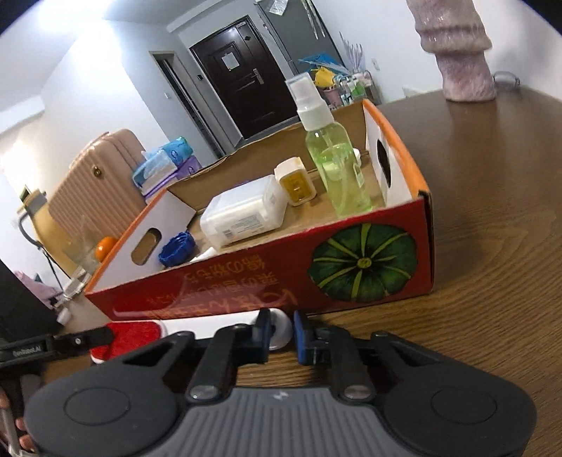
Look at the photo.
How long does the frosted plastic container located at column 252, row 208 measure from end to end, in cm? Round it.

10 centimetres.

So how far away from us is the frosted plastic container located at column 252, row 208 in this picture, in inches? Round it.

10 inches.

